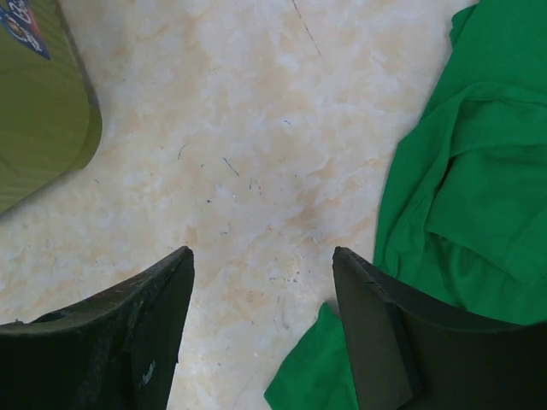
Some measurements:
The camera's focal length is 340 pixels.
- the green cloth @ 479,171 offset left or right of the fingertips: right by 14.4 centimeters
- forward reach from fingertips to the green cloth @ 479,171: 8.4 centimeters
